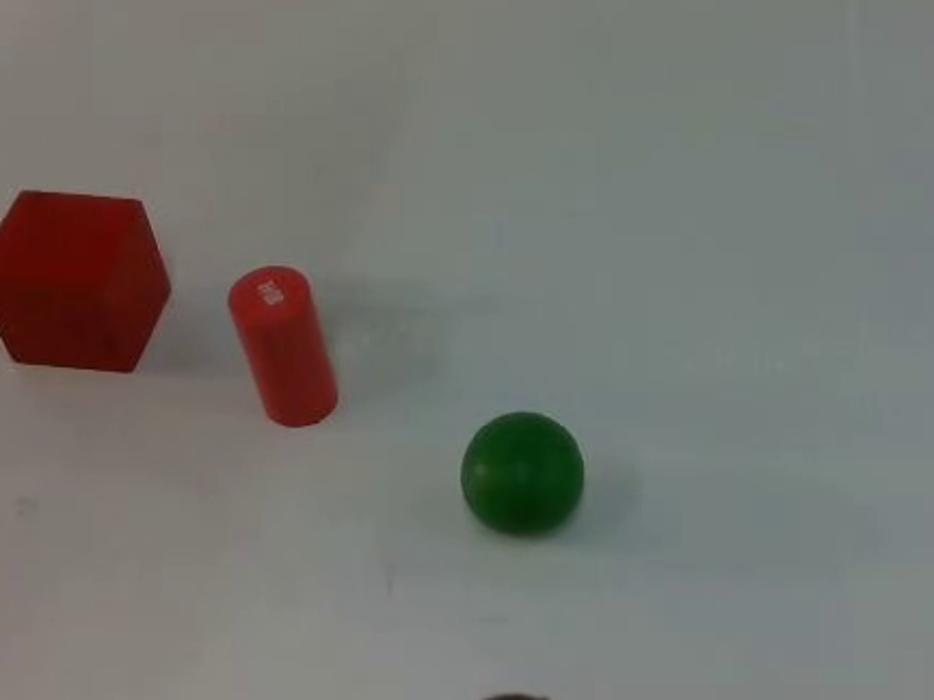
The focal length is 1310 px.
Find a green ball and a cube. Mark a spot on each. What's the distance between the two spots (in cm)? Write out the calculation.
Green ball: pixel (522, 472), depth ~ 44.8 cm
Cube: pixel (70, 281), depth ~ 48.9 cm
Gap in the image plane ~ 18.2 cm
Depth gap = 48.9 - 44.8 = 4.1 cm
Total distance = sqrt(gap in the image plane**2 + depth gap**2) = sqrt(18.2**2 + 4.1**2) = 18.7 cm
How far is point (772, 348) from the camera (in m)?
0.532
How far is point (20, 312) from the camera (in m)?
0.502
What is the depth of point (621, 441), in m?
0.501
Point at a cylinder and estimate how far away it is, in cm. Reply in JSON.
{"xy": [282, 346], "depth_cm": 47.1}
